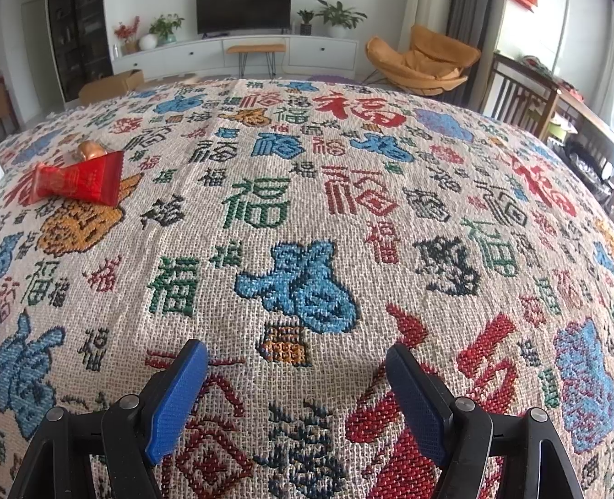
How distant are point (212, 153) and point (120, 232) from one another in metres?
0.10

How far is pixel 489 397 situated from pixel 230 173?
0.21 meters

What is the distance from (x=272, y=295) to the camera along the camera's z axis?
0.433 feet

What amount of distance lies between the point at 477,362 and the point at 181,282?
15.5 centimetres

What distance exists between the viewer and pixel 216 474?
0.07m

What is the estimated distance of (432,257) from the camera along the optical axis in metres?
0.16

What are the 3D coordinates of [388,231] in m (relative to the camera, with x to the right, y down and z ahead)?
(0.050, -0.011, 0.168)

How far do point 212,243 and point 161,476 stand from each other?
0.12m

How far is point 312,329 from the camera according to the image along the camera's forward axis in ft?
0.40

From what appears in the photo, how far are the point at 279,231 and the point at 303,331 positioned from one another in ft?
0.20

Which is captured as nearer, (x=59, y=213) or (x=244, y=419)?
(x=244, y=419)

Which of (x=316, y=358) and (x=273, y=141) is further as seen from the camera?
(x=273, y=141)

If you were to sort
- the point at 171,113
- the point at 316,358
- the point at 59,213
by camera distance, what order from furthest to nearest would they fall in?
the point at 171,113, the point at 59,213, the point at 316,358

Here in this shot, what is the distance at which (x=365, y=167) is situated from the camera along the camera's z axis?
0.710 feet

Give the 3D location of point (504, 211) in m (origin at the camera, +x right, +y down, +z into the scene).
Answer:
(0.174, -0.037, 0.205)

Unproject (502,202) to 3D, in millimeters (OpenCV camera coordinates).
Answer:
(180, -47, 214)

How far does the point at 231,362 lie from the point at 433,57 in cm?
229.4

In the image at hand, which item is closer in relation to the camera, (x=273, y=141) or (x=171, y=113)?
(x=273, y=141)

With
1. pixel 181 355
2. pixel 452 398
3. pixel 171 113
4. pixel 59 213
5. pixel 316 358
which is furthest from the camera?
pixel 171 113

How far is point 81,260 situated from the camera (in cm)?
13.5

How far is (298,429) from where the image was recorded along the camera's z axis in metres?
0.09

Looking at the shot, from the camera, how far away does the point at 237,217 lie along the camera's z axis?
166mm

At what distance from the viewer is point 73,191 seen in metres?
0.16
